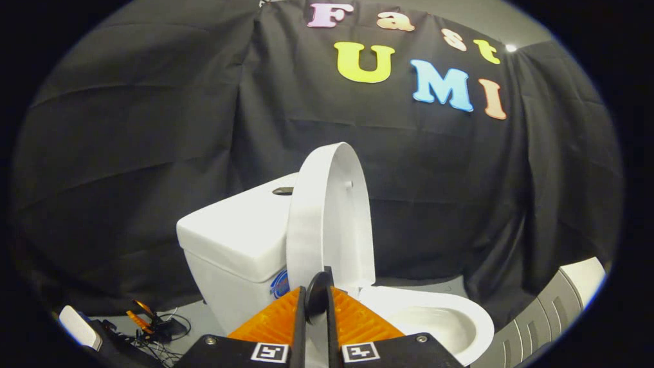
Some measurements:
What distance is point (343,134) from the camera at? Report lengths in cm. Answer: 100.0
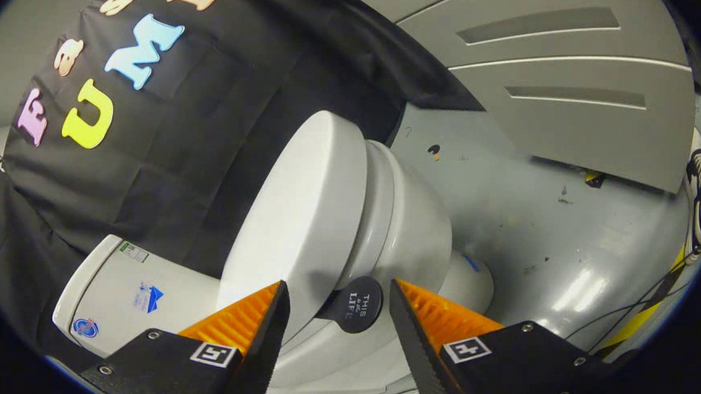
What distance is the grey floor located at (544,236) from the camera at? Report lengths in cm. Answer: 39.7
